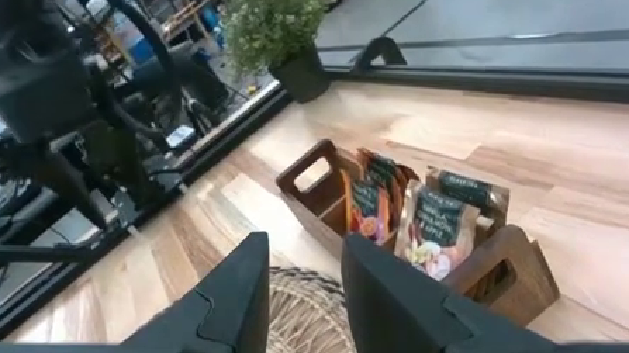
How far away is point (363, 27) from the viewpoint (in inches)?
149.16

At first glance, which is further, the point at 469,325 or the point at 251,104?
the point at 251,104

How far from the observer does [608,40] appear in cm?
206.0

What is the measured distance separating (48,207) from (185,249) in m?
0.635

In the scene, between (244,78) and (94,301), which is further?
(244,78)

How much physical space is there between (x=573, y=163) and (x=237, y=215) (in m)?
0.369

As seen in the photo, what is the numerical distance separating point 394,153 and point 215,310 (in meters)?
0.448

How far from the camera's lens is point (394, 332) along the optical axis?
7.7 cm

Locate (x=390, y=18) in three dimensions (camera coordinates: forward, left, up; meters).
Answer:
(3.584, -0.573, 1.214)

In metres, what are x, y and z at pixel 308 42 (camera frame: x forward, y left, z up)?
(0.695, 0.010, 0.203)

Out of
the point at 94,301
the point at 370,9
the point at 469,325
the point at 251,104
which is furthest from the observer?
the point at 370,9

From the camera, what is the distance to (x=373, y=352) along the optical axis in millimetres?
87

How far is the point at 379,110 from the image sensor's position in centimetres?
60.1

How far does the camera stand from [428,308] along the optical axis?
71 mm

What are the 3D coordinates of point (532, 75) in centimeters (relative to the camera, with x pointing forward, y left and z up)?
(44.9, -20.1, 9.5)

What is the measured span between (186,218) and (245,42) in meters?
0.272

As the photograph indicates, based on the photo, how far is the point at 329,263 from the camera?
415 mm

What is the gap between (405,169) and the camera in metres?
0.325

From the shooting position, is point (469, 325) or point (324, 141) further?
point (324, 141)

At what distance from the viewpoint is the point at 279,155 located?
658mm

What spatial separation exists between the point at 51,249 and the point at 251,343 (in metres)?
0.751

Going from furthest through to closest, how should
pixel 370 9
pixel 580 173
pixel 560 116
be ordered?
pixel 370 9, pixel 560 116, pixel 580 173

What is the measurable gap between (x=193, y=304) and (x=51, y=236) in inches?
42.11
